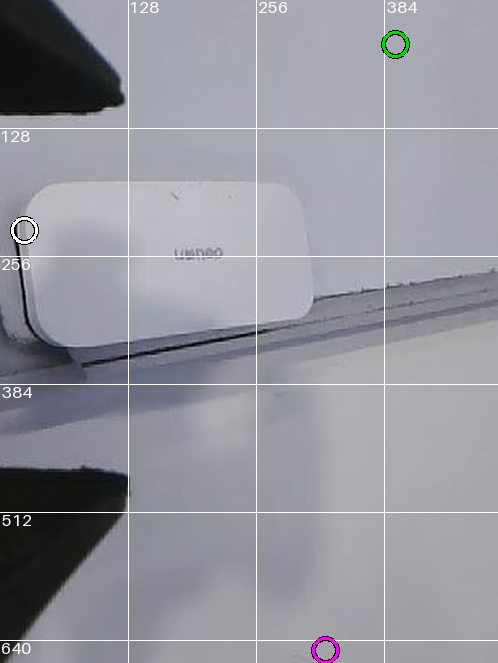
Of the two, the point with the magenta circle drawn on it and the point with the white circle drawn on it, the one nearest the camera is the point with the white circle drawn on it.
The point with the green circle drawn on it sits 423 mm from the camera.
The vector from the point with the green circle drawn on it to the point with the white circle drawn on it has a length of 255 mm.
